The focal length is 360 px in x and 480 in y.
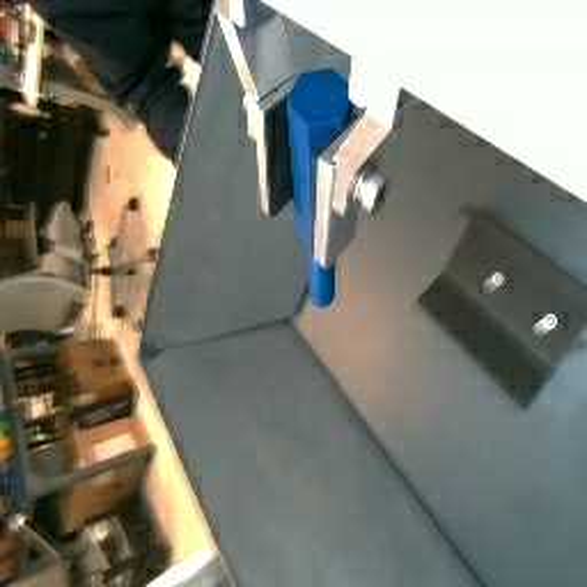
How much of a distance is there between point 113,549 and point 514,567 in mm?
2405

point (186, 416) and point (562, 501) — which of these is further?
point (186, 416)

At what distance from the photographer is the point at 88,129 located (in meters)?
2.681

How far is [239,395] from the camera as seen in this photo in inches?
19.66

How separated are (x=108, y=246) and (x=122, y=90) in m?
2.136

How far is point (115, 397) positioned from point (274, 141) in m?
2.505

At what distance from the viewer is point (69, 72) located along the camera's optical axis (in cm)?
242.1

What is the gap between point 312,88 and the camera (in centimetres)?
12.3

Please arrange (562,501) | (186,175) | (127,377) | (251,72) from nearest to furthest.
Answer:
(251,72)
(562,501)
(186,175)
(127,377)

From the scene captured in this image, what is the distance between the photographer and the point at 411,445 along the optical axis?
0.413m

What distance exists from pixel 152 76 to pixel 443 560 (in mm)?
789

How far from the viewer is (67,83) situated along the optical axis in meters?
2.426

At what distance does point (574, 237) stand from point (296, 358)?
0.328m

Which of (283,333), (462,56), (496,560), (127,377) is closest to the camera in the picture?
(462,56)

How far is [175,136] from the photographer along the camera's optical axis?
721mm

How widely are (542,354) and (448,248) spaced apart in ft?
0.374

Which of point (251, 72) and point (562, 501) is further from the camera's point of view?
point (562, 501)

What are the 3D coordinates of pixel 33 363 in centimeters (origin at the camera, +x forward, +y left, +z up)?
(241.3, 172.9, -35.9)

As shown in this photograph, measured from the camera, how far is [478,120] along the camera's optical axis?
65 mm

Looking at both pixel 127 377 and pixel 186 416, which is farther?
pixel 127 377

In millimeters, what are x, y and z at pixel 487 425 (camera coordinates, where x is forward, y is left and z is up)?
(358, -202, -100)

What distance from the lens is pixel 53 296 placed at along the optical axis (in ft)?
5.929

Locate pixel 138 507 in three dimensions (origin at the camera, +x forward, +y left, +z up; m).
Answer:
(2.357, 0.985, -1.070)
